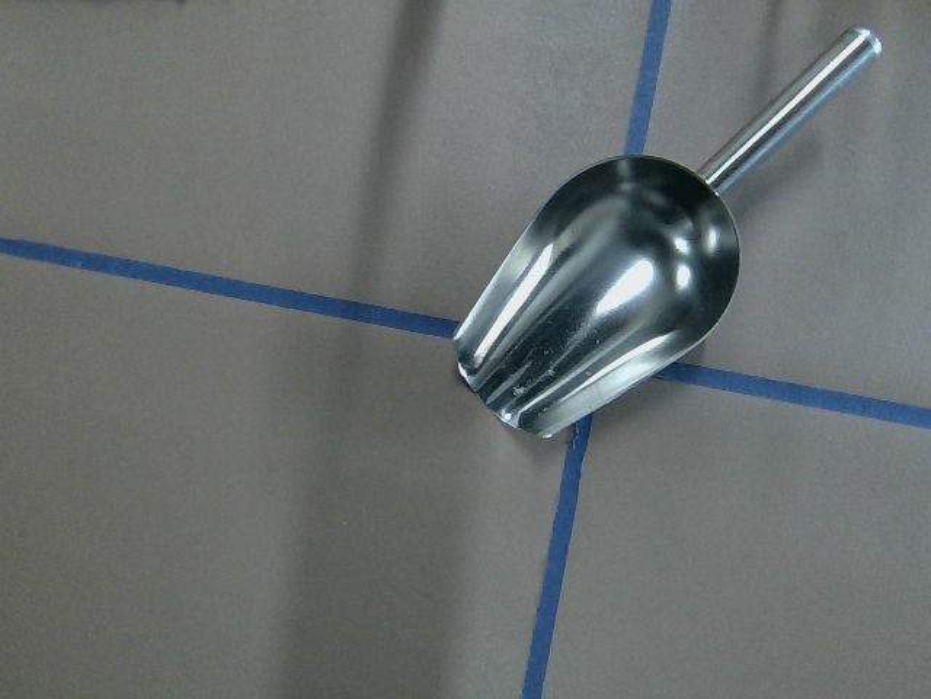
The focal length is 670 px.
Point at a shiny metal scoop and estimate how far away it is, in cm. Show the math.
Pixel: (618, 277)
Edge pixels: (489, 406), (865, 29)
Apparent span = sqrt((865 - 489)^2 + (406 - 29)^2) = 532 px
True span ≈ 24.1 cm
Distance = focal length * true span / apparent span = 670 * 24.1 / 532 = 30.4 cm
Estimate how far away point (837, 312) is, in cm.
34.2
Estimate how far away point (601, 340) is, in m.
0.329
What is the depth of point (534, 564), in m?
0.348
